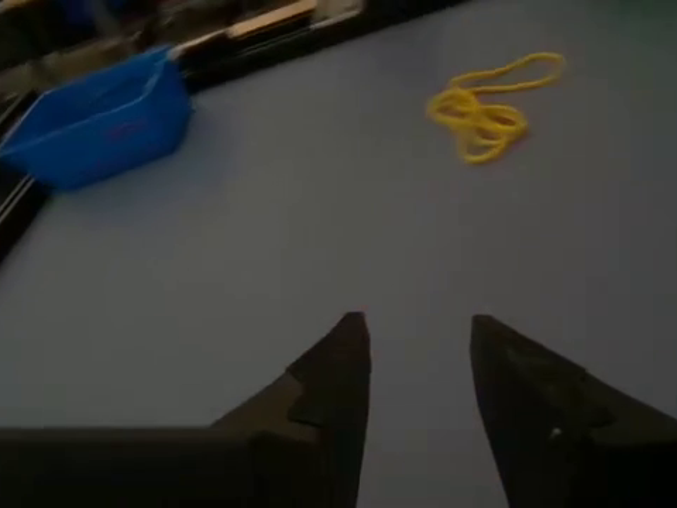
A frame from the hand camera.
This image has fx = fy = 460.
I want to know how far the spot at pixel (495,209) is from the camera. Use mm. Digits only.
239
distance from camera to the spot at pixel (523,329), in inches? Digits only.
7.4
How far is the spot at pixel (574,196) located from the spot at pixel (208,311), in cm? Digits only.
21.1
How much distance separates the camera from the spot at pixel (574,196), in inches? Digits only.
8.8
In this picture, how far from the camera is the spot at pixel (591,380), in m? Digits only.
0.069
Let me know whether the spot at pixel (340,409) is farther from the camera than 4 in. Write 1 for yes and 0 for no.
0
